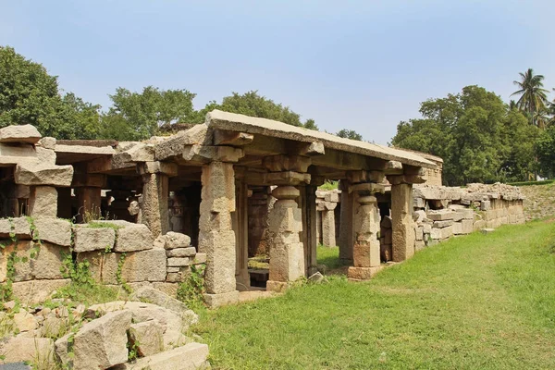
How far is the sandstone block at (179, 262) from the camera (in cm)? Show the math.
Opposite edges: (166, 261), (191, 261)
Actual span: about 39.2 cm
Span in the image = 191 - 166 = 25 px
Focal length: about 480 px
Distance = focal length * actual span / span in the image = 480 * 39.2 / 25 = 752.6 cm
